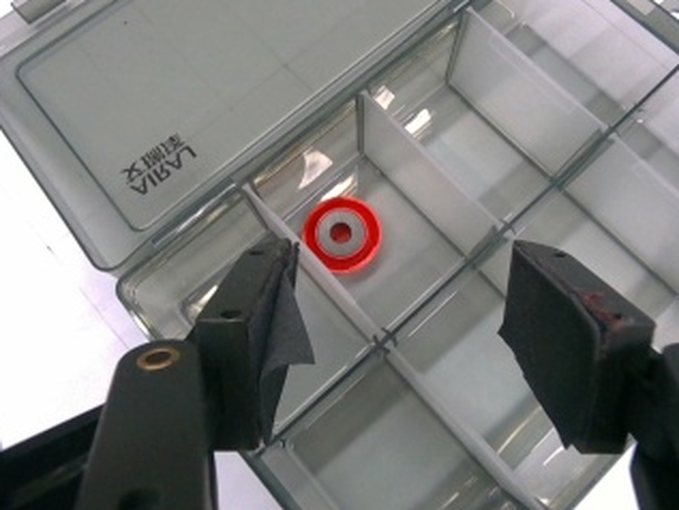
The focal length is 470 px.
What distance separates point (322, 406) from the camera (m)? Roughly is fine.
0.16 m
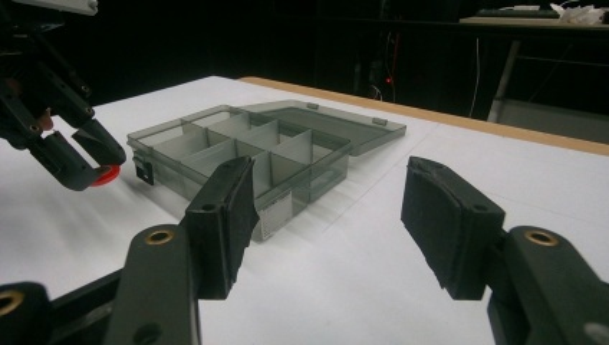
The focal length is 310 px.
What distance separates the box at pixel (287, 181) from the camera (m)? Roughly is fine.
0.24 m
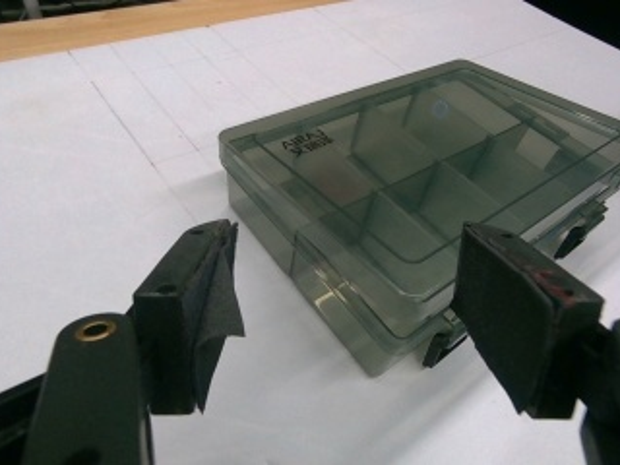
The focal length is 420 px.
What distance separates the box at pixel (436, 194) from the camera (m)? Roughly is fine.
0.24 m
